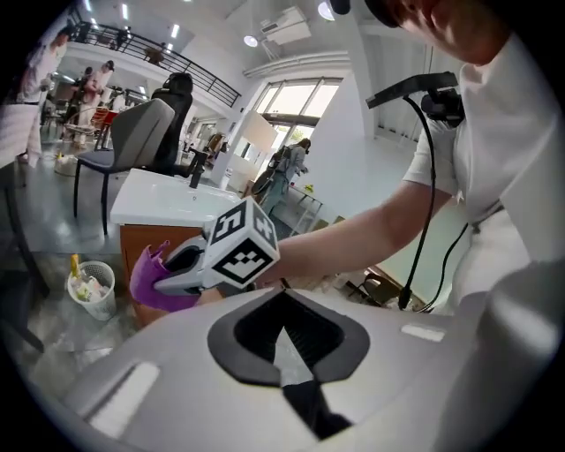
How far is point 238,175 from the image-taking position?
3479 mm

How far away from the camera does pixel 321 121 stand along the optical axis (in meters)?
2.753

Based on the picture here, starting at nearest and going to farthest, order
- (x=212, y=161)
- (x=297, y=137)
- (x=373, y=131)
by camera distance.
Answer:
(x=373, y=131) < (x=297, y=137) < (x=212, y=161)

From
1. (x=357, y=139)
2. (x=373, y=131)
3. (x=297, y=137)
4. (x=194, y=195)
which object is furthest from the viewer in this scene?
(x=297, y=137)

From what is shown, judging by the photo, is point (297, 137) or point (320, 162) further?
point (297, 137)

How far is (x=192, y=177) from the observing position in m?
0.602

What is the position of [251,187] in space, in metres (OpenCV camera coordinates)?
(-0.710, -0.823, 2.864)

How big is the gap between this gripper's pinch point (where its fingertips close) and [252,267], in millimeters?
55

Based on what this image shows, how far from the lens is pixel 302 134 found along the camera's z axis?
3.372 metres

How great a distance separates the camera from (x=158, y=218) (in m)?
0.289

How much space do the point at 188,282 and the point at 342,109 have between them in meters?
3.974

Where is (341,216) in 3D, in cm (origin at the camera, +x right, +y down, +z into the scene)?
(119.1, -15.9, 260.1)

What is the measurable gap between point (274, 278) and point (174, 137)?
1.287m

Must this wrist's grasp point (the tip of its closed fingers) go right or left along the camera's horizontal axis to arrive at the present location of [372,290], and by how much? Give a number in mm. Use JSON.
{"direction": "right", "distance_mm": 1342}

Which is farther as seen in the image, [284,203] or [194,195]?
[284,203]

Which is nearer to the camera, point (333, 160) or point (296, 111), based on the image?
point (333, 160)

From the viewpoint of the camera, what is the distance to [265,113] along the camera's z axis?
4062mm

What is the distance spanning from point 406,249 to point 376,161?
179.8 cm

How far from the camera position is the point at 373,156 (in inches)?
87.21

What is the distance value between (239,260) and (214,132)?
22.289 ft

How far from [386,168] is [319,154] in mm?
1468

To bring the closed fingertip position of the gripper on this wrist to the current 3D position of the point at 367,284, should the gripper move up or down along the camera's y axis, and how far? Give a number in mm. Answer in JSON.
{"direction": "down", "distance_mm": 897}

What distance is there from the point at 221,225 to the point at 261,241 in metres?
0.061

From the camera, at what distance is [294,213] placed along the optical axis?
289.3 cm

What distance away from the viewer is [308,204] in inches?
105.47

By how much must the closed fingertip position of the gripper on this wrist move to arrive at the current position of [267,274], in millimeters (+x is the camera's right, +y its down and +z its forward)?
(-31, 25, 88)

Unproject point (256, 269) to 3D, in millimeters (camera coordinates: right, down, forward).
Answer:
(-31, 53, 150)
